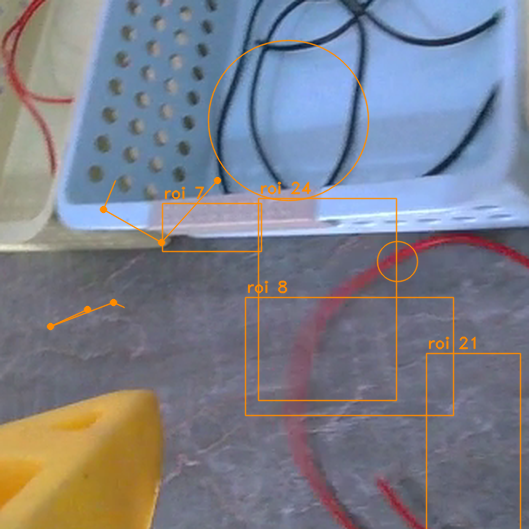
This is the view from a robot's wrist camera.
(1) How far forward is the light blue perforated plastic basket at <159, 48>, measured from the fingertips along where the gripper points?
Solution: Approximately 25.8cm.
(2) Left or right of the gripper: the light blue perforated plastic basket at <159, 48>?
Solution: Left.
